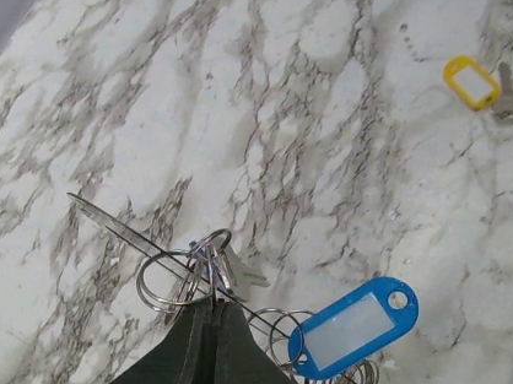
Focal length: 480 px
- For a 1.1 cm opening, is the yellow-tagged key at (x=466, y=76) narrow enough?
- nope
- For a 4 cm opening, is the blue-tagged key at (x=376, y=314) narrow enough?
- yep
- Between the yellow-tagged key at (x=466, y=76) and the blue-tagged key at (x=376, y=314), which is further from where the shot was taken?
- the yellow-tagged key
